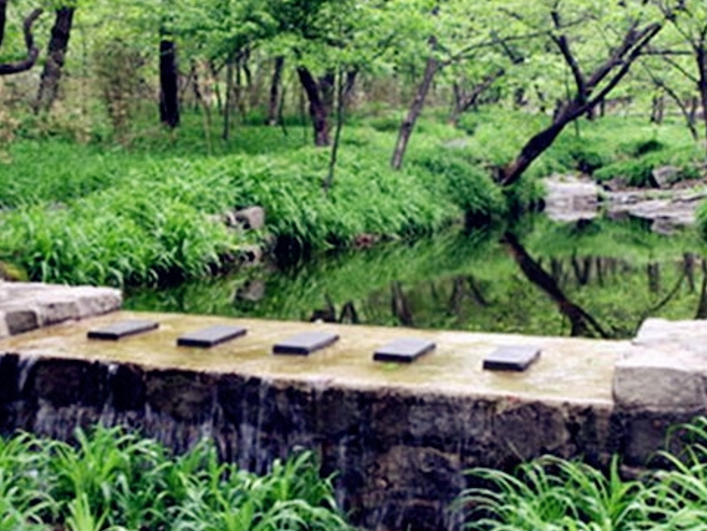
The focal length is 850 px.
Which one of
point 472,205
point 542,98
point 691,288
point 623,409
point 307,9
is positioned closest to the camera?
point 623,409

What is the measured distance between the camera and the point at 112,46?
13.9 metres

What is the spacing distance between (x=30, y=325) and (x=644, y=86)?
13464 mm

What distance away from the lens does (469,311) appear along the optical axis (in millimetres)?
7074

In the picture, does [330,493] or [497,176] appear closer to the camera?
[330,493]

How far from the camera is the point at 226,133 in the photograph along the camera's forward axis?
1463 cm

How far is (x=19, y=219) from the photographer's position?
7.05 metres

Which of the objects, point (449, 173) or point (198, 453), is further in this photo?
point (449, 173)

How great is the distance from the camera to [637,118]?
30.1 metres

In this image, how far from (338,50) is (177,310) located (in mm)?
6007

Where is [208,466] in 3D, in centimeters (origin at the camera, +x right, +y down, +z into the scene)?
(-61, 85, 358)

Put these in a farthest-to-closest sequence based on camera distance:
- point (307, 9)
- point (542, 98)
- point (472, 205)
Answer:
point (542, 98) > point (472, 205) > point (307, 9)

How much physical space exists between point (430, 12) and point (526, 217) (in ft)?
13.9

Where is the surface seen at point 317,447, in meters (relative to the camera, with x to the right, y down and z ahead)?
(-0.15, 0.76, 3.56)

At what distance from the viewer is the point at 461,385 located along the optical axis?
135 inches

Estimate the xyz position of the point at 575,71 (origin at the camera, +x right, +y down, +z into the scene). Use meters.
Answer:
(3.44, -3.01, 13.29)

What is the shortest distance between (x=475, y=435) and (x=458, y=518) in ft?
1.07

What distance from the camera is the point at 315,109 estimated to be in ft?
49.5

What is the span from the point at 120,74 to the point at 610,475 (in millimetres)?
12208

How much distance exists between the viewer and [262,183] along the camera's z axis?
415 inches

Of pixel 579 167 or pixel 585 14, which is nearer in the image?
pixel 585 14

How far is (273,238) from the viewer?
10106 millimetres

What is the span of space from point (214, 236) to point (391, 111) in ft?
44.6
